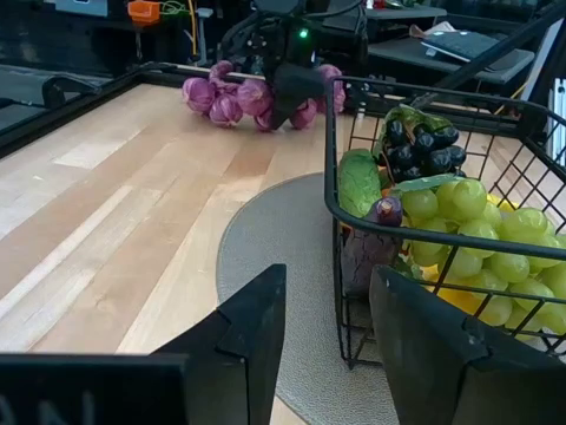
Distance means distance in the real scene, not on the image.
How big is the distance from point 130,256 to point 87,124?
0.326m

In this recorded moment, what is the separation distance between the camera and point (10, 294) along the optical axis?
29.2cm

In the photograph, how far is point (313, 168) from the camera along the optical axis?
50.6cm

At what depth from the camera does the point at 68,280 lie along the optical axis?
0.306 metres

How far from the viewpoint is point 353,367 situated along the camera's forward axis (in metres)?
0.252

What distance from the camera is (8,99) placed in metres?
2.518

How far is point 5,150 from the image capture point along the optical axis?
1.506 ft

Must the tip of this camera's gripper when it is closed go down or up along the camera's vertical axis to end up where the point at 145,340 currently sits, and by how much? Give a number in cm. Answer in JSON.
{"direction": "down", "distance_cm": 6.7}

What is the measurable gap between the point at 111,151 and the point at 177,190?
0.134 m

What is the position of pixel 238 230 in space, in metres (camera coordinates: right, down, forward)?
(-0.043, 0.018, 0.376)

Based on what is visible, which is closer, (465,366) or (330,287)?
(465,366)

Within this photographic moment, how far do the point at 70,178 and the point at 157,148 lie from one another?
12.1 cm

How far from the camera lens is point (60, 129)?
1.780 ft

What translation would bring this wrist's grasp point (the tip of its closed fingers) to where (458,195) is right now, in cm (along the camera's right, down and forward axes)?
(10.2, -3.1, 13.8)

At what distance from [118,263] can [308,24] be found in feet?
1.111

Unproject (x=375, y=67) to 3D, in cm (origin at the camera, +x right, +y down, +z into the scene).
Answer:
(24.6, -38.3, 100.4)

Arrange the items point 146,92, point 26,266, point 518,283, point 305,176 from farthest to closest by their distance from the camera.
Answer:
point 146,92
point 305,176
point 26,266
point 518,283

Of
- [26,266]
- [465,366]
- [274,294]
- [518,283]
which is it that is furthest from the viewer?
[26,266]

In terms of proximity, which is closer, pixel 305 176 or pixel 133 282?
pixel 133 282

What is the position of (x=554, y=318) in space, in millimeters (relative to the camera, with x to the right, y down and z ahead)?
(169, 65, 228)

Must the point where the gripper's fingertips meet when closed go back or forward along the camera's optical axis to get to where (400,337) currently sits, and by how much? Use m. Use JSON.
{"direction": "back", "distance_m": 0.028}

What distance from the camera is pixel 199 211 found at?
0.398m

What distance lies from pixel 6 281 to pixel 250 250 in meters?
0.194

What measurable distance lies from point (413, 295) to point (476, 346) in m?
0.022

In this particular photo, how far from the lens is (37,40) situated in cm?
263.5

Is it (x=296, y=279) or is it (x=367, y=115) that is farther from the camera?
(x=367, y=115)

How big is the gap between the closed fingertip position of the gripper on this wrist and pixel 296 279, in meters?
0.217
